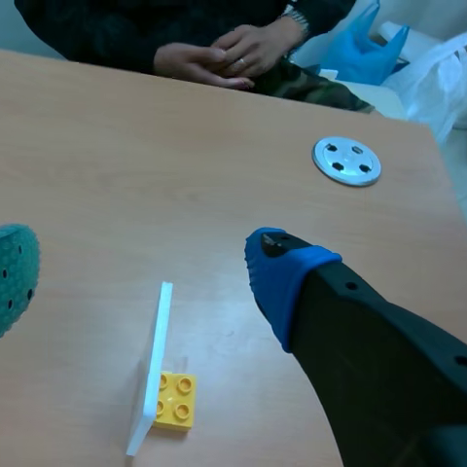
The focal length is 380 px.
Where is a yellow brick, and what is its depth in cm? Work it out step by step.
Position in the image: (176, 400)
Edge pixels: (172, 429), (180, 374)
Apparent size = √((180 − 172)² + (429 − 374)²) = 56 px
True size ≈ 3.5 cm
Distance = focal length × true size ÷ apparent size = 380 × 3.5 ÷ 56 = 23.8 cm
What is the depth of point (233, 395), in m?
0.28
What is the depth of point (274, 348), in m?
0.30
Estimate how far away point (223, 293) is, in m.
0.33
